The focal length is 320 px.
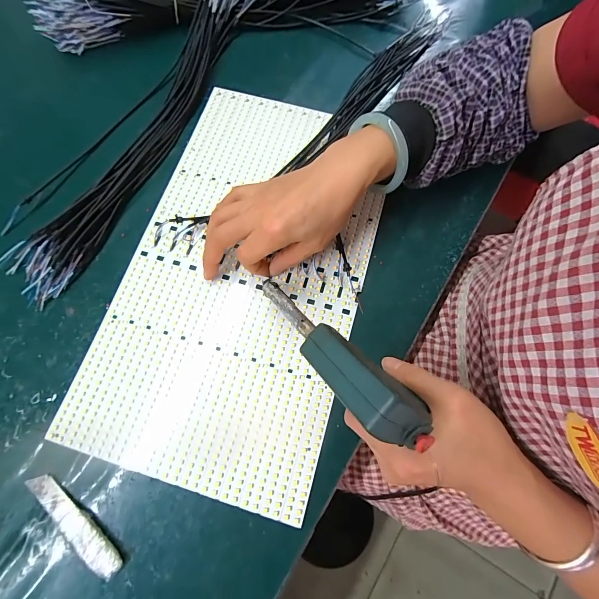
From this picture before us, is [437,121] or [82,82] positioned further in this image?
[82,82]

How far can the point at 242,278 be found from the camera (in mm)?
331

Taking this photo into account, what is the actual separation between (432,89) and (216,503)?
391 millimetres

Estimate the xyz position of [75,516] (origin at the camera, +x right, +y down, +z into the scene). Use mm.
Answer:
(-185, 179, 263)

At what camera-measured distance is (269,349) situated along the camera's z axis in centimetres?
31.0

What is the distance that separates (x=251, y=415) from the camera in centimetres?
29.1

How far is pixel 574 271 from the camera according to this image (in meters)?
0.18

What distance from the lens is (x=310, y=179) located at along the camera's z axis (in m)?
0.27

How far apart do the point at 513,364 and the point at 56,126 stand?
1.680 ft

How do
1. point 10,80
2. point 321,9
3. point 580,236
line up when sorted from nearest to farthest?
1. point 580,236
2. point 10,80
3. point 321,9

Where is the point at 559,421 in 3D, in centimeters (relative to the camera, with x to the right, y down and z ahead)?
(14.9, 7.0, 18.7)

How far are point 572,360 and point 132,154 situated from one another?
42.9 centimetres

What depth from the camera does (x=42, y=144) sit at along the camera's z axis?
364mm

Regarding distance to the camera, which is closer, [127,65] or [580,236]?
[580,236]

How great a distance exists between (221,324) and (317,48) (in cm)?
38.4

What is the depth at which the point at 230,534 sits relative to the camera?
0.27 m

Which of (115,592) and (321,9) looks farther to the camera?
(321,9)

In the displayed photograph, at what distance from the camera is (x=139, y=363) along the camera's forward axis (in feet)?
1.00

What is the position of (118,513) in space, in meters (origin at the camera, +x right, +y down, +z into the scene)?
(-0.151, 0.179, 0.268)

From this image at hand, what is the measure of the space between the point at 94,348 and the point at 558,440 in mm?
371

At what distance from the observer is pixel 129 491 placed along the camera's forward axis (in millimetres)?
272

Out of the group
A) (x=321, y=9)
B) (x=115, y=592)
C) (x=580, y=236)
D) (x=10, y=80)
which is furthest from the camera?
(x=321, y=9)

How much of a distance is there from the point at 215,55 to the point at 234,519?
525 millimetres
